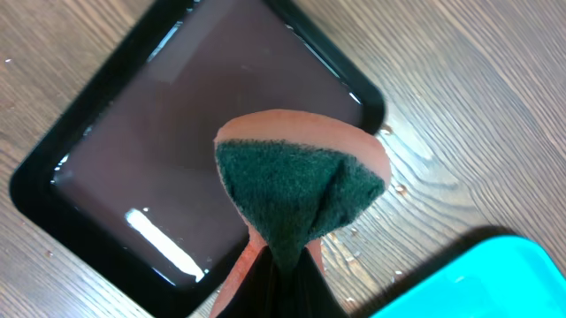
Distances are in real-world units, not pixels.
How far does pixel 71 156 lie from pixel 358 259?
0.949ft

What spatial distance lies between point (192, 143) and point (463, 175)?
0.841 feet

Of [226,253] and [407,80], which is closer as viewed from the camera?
[407,80]

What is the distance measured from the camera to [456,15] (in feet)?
0.808

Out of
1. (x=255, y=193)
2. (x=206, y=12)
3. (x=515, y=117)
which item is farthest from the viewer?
(x=515, y=117)

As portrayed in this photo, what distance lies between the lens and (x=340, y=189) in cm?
9.9

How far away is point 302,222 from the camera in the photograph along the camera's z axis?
3.74 inches

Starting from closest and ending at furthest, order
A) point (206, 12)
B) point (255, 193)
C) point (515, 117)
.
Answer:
point (255, 193) < point (206, 12) < point (515, 117)

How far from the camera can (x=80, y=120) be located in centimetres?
24.2

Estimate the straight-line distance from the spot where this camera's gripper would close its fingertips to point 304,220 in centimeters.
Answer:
1.6

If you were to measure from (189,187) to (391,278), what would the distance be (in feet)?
0.721

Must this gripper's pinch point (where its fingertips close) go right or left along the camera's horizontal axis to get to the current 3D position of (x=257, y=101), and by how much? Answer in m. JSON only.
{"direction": "left", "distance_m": 0.022}

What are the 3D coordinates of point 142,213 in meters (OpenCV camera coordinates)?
(-0.135, 0.051, 0.273)

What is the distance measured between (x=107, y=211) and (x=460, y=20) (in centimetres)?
36.5

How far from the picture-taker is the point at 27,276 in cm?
28.8

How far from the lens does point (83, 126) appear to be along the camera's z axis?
0.251 metres

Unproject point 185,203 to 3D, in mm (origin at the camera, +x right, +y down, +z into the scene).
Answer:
(-93, 41, 272)

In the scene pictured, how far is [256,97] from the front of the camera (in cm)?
25.4

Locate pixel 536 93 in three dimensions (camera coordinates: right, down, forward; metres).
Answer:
(0.229, -0.061, 0.258)

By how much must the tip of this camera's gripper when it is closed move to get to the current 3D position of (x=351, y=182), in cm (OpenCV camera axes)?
(2.5, -2.6, 0.5)

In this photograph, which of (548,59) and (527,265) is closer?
(548,59)

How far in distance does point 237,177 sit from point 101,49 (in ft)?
0.759

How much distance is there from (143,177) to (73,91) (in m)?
0.099

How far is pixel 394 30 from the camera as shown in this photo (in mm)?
248

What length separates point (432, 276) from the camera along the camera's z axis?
277mm

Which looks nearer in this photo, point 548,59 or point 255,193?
point 255,193

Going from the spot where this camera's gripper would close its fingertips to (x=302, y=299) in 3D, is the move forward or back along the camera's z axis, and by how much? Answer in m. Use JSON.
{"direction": "back", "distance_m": 0.034}
